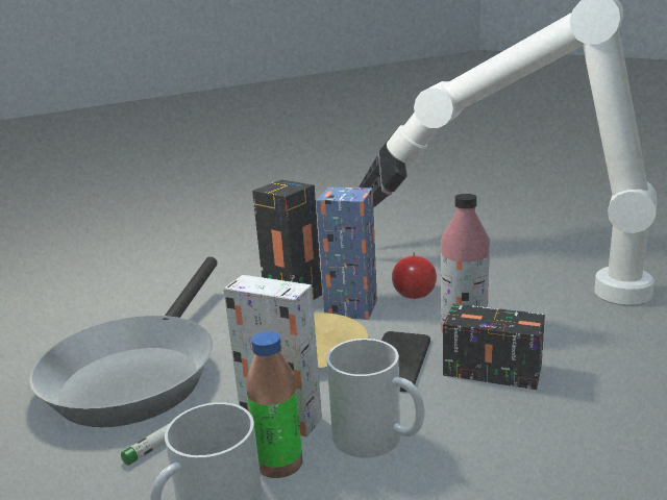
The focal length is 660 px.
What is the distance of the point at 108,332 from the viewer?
3.282 feet

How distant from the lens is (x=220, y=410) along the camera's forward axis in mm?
719

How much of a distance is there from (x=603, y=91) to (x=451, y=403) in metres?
0.506

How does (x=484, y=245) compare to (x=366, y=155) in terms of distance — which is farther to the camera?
(x=366, y=155)

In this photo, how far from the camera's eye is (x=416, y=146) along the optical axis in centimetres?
113.1

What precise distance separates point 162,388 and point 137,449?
14.4 centimetres

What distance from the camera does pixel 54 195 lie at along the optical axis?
6.074 feet

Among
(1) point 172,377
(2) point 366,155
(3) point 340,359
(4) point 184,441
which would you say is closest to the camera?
(4) point 184,441

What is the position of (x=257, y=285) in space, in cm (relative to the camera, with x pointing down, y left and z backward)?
(4.1, 8.7, -76.2)

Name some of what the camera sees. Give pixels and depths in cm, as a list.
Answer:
- pan (126, 365): 96.4 cm
- box (288, 233): 105.2 cm
- bottle (274, 407): 69.5 cm

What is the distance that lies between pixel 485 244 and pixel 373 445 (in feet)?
1.111

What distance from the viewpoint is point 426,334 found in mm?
1002

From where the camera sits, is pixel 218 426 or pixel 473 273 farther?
pixel 473 273

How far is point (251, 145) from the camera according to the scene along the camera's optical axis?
90.41 inches

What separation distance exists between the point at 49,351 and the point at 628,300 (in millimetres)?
871

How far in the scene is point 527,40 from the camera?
1000mm

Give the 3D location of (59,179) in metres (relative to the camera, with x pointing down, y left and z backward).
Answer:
(-0.213, 0.827, -2.011)

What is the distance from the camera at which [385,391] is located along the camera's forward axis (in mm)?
726
